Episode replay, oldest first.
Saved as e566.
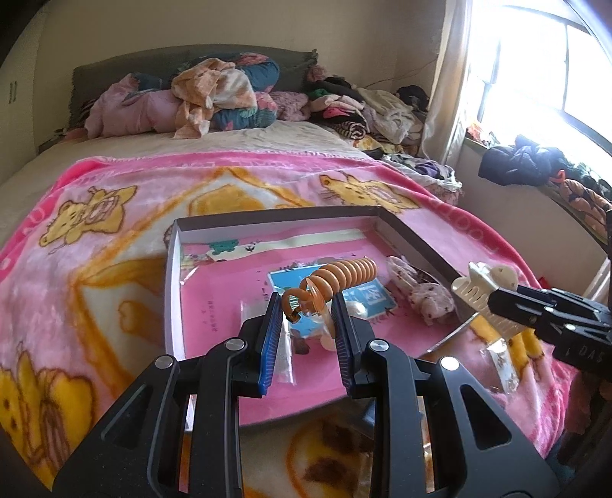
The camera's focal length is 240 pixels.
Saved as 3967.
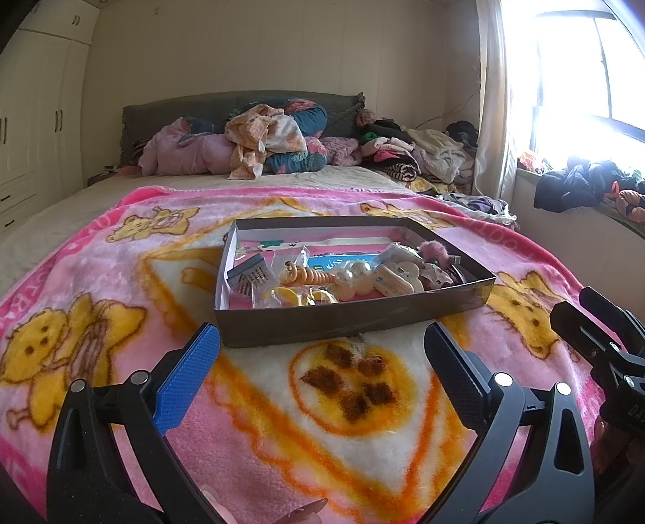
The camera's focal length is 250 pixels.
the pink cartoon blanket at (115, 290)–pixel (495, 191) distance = 2.030 meters.
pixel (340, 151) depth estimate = 1.581 meters.
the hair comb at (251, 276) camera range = 0.237 meters.
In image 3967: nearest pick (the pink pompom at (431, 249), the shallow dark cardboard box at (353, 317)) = The shallow dark cardboard box.
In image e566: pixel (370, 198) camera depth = 0.474 meters.
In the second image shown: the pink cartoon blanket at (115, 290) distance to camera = 0.231 meters.
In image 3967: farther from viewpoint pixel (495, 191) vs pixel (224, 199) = Pixel (495, 191).
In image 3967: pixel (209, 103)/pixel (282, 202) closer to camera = Pixel (282, 202).
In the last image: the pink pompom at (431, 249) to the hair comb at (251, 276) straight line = 0.201 meters.
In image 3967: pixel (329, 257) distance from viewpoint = 0.349 meters.
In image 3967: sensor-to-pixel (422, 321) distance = 0.239 meters.
